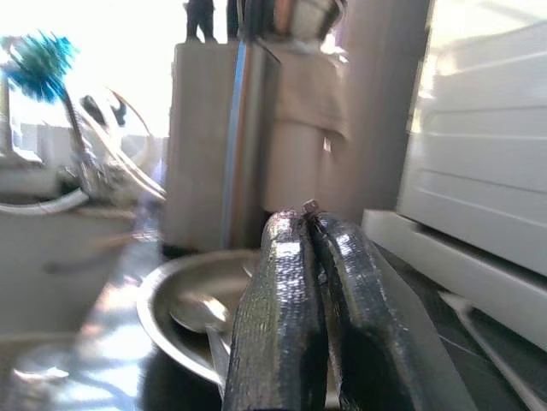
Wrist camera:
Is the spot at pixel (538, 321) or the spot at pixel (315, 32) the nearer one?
The spot at pixel (538, 321).
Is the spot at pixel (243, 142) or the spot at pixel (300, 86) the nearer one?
The spot at pixel (243, 142).
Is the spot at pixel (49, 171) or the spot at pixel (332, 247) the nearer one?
The spot at pixel (332, 247).
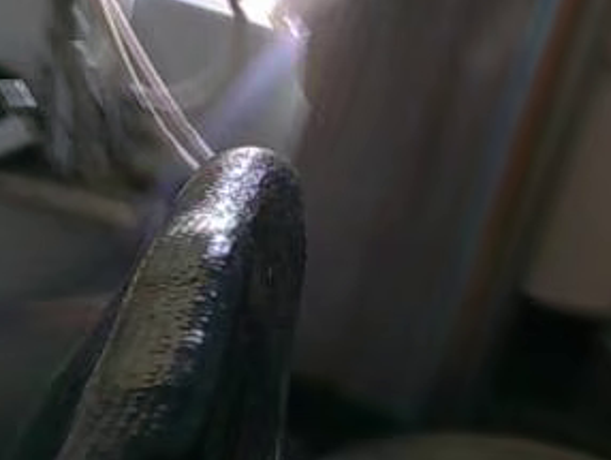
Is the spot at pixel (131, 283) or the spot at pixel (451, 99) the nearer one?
The spot at pixel (131, 283).
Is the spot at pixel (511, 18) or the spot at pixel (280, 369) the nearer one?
The spot at pixel (280, 369).
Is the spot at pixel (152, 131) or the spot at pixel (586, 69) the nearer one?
The spot at pixel (586, 69).
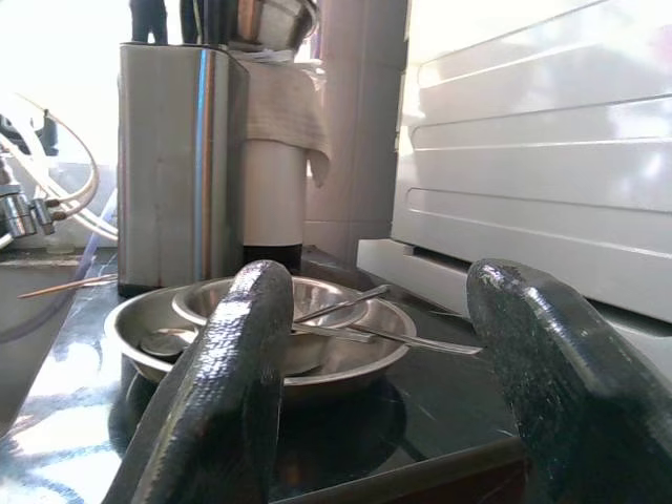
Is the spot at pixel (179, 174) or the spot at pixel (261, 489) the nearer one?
The spot at pixel (261, 489).
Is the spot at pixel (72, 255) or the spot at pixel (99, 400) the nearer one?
The spot at pixel (99, 400).
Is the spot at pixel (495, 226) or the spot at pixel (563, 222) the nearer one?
The spot at pixel (563, 222).
